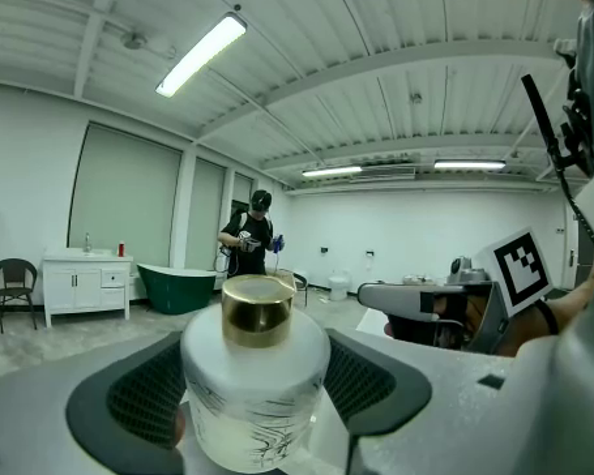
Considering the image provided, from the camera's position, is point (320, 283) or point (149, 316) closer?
point (149, 316)

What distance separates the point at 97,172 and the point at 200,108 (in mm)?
1720

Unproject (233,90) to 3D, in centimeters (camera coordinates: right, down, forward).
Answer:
(-71.1, -182.2, 199.9)

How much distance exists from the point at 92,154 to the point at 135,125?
0.784 m

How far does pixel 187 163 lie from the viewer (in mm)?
2928

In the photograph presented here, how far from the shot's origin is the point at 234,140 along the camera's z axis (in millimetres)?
3257

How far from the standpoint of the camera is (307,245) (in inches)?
216.25

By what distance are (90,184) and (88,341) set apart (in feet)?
6.559

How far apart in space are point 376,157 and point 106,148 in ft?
15.161

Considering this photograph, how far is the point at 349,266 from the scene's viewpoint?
4.949m

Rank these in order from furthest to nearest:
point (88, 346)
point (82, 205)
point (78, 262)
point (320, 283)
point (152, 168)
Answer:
point (320, 283) → point (152, 168) → point (82, 205) → point (78, 262) → point (88, 346)

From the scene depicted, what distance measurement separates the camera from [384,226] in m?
4.636

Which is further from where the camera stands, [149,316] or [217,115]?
[217,115]

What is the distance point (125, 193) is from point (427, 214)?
228.04 inches

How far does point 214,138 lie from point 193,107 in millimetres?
871

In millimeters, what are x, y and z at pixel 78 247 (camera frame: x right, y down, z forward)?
(-2770, 130, 1595)

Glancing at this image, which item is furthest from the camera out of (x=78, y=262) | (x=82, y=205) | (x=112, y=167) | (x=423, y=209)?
(x=423, y=209)

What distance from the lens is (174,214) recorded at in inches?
113.25

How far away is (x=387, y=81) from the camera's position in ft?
5.938

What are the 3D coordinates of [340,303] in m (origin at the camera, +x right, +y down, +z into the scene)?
(0.946, 1.401, 4.152)

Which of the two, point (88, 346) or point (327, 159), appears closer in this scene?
point (88, 346)

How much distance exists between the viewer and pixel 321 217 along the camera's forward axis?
5.356m

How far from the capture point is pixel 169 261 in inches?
112.84
